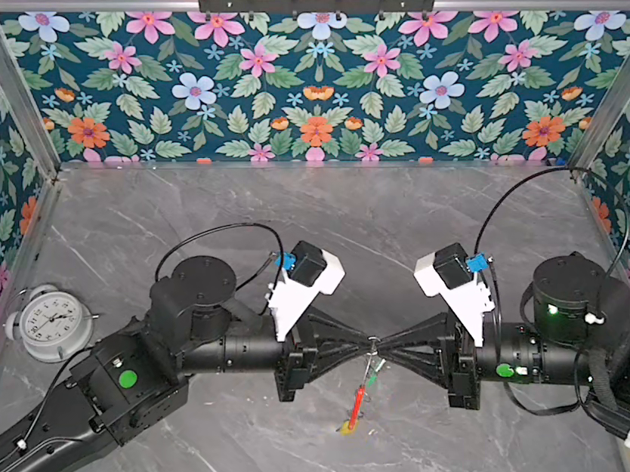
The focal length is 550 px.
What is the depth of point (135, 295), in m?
1.029
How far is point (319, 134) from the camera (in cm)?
121.2
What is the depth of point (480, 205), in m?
1.161
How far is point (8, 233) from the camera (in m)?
1.117
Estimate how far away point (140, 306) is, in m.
1.012
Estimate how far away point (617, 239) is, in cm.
114.8
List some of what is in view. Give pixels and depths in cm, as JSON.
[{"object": "white round alarm clock", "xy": [51, 324], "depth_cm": 94.0}, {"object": "black hook rail", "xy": [390, 2], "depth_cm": 93.3}]
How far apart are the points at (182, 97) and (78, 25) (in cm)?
23.1
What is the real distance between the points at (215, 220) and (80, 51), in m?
0.412
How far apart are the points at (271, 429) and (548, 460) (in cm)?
42.5
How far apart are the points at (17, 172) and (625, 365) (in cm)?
111.4
